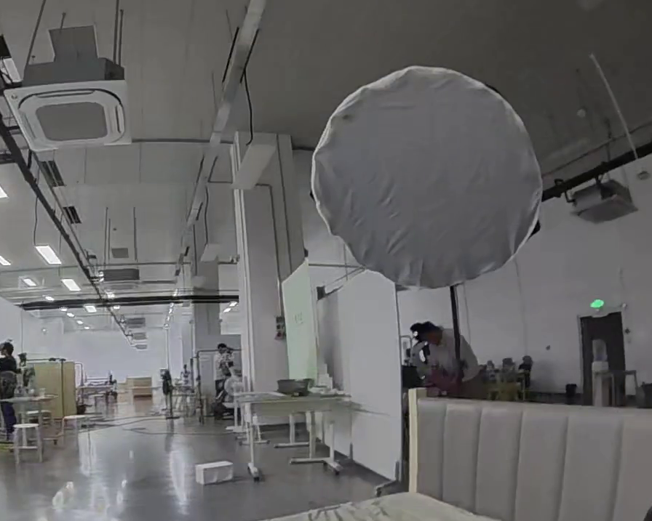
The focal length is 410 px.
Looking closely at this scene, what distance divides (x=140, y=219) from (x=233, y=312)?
3002 millimetres

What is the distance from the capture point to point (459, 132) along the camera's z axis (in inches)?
54.44

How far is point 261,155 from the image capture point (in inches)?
193.47

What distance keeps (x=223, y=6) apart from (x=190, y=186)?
4312 mm

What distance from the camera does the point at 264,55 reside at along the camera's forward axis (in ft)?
17.76

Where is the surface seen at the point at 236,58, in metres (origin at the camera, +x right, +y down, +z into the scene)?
(-0.805, -2.243, 4.233)

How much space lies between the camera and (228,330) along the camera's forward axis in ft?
26.17

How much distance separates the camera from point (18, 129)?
3747mm

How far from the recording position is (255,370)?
20.327 ft

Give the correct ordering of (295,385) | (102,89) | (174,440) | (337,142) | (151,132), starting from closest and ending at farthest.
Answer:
(337,142)
(102,89)
(295,385)
(174,440)
(151,132)

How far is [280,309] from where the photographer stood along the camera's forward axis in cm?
667.8

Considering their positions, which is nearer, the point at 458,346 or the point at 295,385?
the point at 458,346

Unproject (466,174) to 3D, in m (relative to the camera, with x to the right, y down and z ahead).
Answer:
(0.500, -0.317, 1.447)

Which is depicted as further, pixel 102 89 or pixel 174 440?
pixel 174 440

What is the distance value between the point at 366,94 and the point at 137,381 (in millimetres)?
6962

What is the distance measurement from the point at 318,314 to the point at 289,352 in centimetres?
57.8

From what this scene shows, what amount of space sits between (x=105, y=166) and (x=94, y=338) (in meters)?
3.39

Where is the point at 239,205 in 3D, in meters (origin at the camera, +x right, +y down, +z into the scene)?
(-1.445, -0.974, 7.089)

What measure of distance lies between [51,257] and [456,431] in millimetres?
8000

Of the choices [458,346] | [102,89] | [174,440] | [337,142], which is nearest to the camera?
[337,142]

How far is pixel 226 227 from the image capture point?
8156 mm

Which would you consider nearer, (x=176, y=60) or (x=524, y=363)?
(x=176, y=60)

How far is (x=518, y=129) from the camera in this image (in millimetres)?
1329
